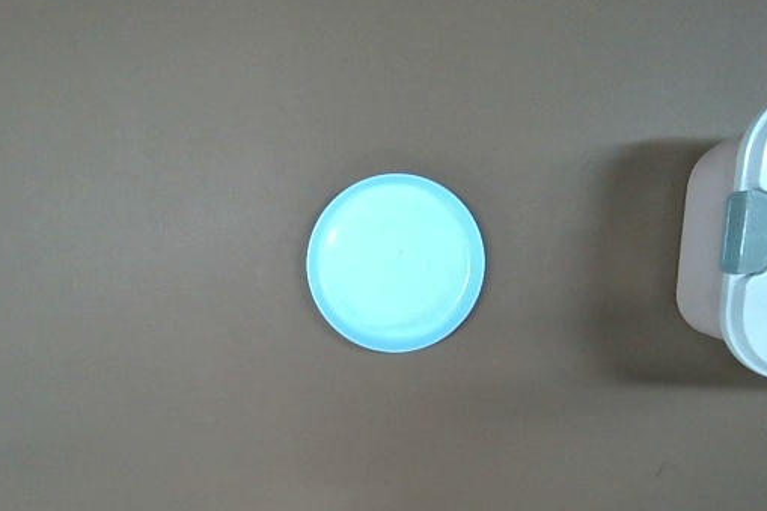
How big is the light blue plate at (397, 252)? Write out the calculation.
Physical size ≈ 18.5 cm
Edges: (333, 325), (458, 199)
Apparent size = sqrt((458 - 333)^2 + (325 - 199)^2) = 177 px
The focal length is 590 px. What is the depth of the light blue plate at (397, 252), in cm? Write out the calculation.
Distance = focal length * physical size / apparent size = 590 * 18.5 / 177 = 61.7 cm
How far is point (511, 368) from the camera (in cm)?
64.0
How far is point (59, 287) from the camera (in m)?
0.650
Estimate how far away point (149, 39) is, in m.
0.607
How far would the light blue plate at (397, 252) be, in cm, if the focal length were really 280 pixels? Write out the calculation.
Distance = focal length * physical size / apparent size = 280 * 18.5 / 177 = 29.3 cm
